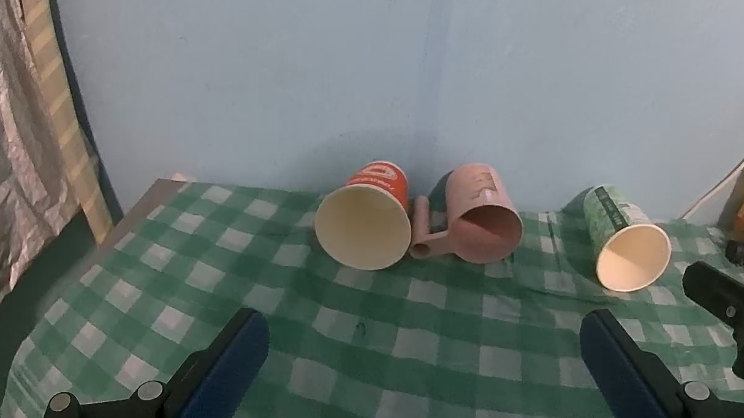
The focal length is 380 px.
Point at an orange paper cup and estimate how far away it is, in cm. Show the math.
Position in the image: (361, 223)
Endpoints: (314, 220), (407, 213)
Apparent size = sqrt((407 - 314)^2 + (220 - 213)^2) = 93 px
Physical size: about 8.7 cm
Depth = focal length * physical size / apparent size = 380 * 8.7 / 93 = 35.5 cm
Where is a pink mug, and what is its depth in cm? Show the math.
Position in the image: (484, 231)
Endpoints: (465, 260), (470, 164)
Apparent size = sqrt((470 - 465)^2 + (260 - 164)^2) = 96 px
Physical size: about 10.4 cm
Depth = focal length * physical size / apparent size = 380 * 10.4 / 96 = 41.2 cm
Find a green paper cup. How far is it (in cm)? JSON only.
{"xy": [630, 251], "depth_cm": 39.3}
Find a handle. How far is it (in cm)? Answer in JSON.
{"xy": [426, 242], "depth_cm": 37.0}
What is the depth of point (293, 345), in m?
0.271
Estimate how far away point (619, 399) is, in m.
0.078
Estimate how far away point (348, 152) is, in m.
0.434
